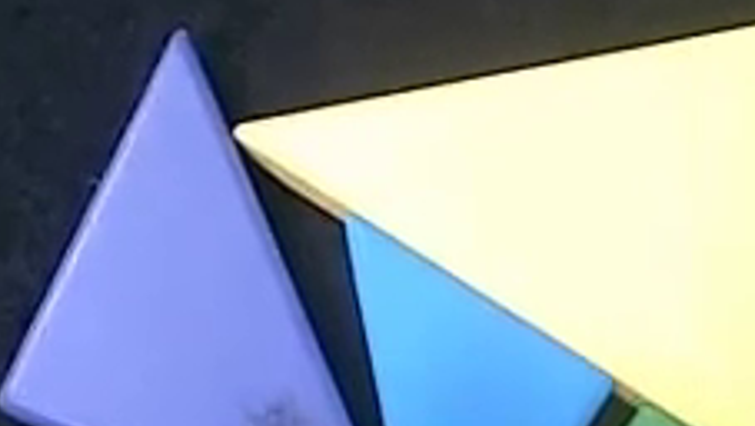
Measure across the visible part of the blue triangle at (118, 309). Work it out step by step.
Physical size ≈ 3.0 cm
Opposite edges: (17, 352), (275, 244)
Size in pixels = √((275 - 17)² + (352 - 244)²) = 280 px
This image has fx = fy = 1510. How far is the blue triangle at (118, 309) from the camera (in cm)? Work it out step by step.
Distance from the camera = focal length × physical size / size in pixels = 1510 × 3.0 / 280 = 16.2 cm
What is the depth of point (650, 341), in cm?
16.0
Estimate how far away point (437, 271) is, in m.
0.16
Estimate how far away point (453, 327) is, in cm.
16.0
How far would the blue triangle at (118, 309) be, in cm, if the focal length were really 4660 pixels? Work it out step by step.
Distance from the camera = focal length × physical size / size in pixels = 4660 × 3.0 / 280 = 49.9 cm
